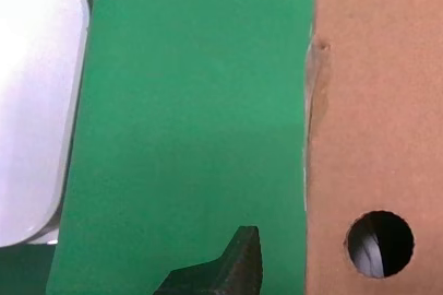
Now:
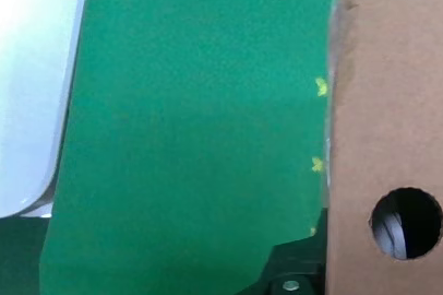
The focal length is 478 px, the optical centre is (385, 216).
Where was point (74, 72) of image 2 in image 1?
[78, 103]
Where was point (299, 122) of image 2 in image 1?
[295, 145]
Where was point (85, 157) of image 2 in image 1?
[89, 184]
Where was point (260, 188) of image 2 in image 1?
[258, 209]
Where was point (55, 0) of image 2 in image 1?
[59, 35]
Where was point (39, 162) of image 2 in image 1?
[45, 190]
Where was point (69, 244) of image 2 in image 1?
[74, 268]
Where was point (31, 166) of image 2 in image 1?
[37, 194]
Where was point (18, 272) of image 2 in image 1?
out of view
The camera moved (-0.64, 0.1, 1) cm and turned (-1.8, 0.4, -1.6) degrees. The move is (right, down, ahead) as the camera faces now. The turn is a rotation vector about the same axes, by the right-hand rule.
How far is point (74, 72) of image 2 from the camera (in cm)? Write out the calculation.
Same point in image 1: (78, 103)
Lens distortion: small
Without the rotation = (78, 103) rotated by (1.8, -0.4, 1.6) degrees = (74, 78)
Shift in y = 78 - 72 = 6 px, too small to triangulate
Estimated depth: about 36.4 cm
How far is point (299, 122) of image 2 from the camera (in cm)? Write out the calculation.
Same point in image 1: (295, 145)
Lens distortion: small
Without the rotation = (295, 145) rotated by (1.8, -0.4, 1.6) degrees = (293, 127)
Shift in x = 293 - 299 = -6 px, too small to triangulate
Estimated depth: about 37.4 cm
